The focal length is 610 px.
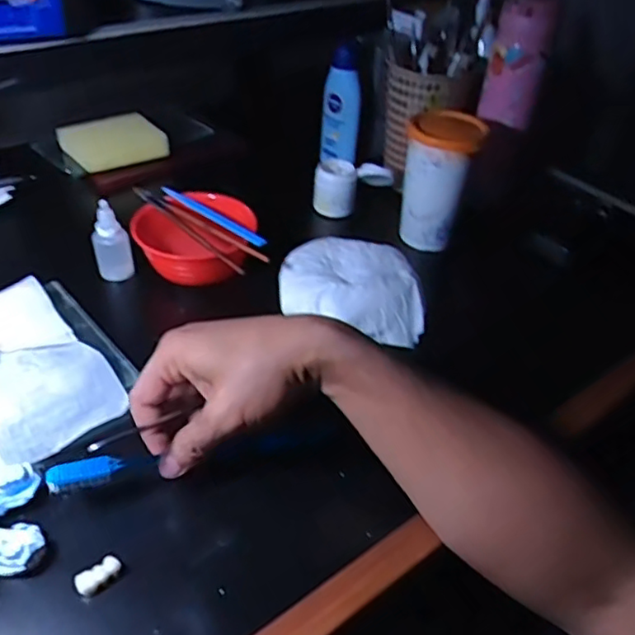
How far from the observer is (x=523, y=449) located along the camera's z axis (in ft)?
1.14

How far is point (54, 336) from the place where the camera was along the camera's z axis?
0.48 meters

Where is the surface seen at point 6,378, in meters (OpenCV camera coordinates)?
(-0.230, 0.045, 0.450)

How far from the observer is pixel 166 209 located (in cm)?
56.8

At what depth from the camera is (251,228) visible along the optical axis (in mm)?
567

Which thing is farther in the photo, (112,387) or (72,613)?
(112,387)

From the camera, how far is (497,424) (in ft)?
1.15

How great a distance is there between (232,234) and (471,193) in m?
0.32

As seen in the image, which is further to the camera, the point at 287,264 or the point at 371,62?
the point at 371,62

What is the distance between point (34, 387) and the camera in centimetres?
44.6

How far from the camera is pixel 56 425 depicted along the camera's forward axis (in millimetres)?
433

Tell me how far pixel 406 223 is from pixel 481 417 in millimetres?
325

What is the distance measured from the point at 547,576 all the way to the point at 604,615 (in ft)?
0.11

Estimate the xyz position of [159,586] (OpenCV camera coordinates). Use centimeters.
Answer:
(-9.3, 15.9, 36.0)

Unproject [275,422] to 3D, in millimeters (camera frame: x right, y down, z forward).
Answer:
(-29, 72, 420)

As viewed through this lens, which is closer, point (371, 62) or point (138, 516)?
point (138, 516)

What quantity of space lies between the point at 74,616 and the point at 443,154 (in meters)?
0.46

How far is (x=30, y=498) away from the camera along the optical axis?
383 millimetres

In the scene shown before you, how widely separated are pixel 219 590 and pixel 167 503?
69 millimetres

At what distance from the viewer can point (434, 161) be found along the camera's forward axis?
0.57 meters

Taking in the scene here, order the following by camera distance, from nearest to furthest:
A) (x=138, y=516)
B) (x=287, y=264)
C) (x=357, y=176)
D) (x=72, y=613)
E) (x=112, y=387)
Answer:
(x=72, y=613) → (x=138, y=516) → (x=112, y=387) → (x=287, y=264) → (x=357, y=176)

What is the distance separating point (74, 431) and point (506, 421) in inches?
11.62

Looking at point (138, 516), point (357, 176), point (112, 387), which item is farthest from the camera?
point (357, 176)
